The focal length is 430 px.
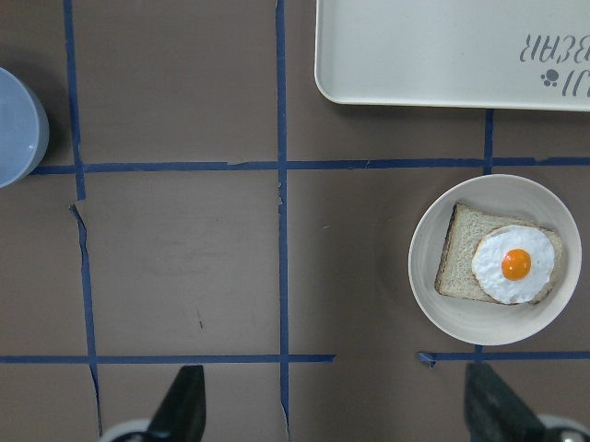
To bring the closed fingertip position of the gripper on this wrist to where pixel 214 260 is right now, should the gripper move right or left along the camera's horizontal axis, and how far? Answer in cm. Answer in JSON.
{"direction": "left", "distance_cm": 11.5}

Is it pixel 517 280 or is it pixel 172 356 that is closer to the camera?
pixel 517 280

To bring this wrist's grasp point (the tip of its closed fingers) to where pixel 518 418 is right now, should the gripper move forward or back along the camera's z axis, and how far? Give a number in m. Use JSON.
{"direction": "back", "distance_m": 0.049}

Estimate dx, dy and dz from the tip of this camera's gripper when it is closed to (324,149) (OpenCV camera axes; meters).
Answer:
(0.018, -0.142, 0.341)

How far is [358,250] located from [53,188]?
37.4cm

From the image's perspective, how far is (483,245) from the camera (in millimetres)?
490

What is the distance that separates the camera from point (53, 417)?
0.547 metres

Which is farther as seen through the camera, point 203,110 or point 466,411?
point 203,110

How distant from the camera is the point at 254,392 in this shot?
54.0cm

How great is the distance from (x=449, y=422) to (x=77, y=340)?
0.481m

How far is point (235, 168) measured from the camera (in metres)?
0.506

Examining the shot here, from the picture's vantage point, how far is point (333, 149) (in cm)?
50.2

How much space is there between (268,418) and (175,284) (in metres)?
0.209

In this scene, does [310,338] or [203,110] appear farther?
[310,338]

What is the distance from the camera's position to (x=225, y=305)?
20.72 inches

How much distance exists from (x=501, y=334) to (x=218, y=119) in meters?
0.421

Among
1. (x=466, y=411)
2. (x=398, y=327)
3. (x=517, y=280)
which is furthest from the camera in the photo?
(x=398, y=327)

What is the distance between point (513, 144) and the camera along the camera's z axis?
0.500 m

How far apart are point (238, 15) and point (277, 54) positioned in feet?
0.205

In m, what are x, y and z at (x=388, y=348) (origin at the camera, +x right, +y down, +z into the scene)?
(0.111, 0.160, 0.531)

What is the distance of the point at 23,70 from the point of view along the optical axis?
1.620 feet

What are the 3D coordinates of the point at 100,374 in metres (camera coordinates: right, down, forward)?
(-0.251, 0.196, 0.539)

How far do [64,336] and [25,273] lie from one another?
91 mm

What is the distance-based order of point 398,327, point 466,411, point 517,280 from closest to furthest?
point 466,411, point 517,280, point 398,327

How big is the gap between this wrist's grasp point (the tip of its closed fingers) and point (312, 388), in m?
0.408

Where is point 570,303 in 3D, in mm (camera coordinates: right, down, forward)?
(334, 103, 524)

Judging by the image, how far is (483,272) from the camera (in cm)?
49.2
